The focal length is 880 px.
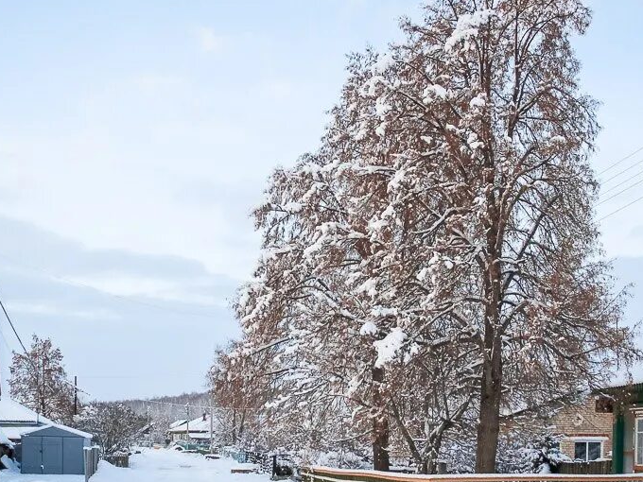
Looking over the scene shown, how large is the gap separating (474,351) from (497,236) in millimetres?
3516

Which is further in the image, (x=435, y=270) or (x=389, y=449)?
(x=389, y=449)

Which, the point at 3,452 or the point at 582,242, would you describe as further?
the point at 3,452

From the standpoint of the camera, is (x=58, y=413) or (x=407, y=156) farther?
(x=58, y=413)

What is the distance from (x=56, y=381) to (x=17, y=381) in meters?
3.84

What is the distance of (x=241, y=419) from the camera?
3214 cm

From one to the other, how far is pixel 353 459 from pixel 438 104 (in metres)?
17.0

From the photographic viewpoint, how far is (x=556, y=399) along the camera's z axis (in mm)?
23649

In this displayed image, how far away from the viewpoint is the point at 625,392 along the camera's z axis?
83.3 ft

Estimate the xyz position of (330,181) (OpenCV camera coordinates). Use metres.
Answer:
(0.28, -1.83, 27.48)

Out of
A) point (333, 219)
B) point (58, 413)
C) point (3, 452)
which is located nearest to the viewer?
point (333, 219)

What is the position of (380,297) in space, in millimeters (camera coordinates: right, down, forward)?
(1489, 1419, 22268)

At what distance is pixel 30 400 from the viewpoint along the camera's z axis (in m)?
75.8

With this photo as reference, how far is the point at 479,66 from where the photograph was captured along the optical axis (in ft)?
73.0

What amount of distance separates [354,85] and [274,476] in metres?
24.2

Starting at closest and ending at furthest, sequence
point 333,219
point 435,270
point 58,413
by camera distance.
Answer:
point 435,270
point 333,219
point 58,413

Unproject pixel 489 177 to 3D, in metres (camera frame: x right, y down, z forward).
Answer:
(3.94, -1.50, 20.91)

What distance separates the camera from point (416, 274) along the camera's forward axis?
2196 centimetres

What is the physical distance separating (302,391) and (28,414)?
98.5 ft

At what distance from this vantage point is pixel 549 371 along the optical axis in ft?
71.9

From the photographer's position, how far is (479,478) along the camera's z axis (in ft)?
63.8

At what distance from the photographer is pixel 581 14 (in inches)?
856

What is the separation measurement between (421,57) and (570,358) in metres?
8.28
